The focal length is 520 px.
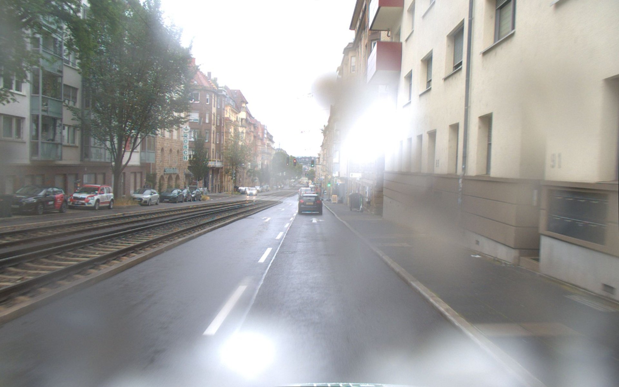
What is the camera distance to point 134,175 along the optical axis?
55198mm

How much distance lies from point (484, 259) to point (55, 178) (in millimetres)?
35197

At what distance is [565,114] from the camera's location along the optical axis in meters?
8.69

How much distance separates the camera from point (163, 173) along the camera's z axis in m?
65.2

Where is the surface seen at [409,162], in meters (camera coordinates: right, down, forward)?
(4.21, -1.20, 23.18)

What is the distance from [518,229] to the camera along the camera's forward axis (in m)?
10.4

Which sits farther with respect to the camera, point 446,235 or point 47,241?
point 446,235

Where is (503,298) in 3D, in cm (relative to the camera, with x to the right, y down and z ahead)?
(267, 146, 735)

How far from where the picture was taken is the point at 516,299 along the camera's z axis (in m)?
7.28

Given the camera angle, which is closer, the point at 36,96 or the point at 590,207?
the point at 590,207

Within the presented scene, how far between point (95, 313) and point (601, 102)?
754 centimetres

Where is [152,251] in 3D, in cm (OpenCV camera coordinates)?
(-372, 133, 1192)

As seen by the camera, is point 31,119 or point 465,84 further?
point 31,119

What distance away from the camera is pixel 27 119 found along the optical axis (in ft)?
111

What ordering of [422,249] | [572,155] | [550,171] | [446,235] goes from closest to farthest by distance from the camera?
1. [572,155]
2. [550,171]
3. [422,249]
4. [446,235]

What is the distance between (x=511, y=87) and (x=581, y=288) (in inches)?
187

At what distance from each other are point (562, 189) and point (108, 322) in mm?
7129

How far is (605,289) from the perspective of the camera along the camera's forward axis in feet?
23.8

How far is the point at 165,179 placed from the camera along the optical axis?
2606 inches

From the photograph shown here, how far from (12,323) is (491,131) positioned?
11.0 m

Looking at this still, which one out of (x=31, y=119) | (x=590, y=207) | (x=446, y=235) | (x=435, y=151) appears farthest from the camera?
(x=31, y=119)

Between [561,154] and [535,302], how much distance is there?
2924 mm

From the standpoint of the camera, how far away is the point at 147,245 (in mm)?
14280
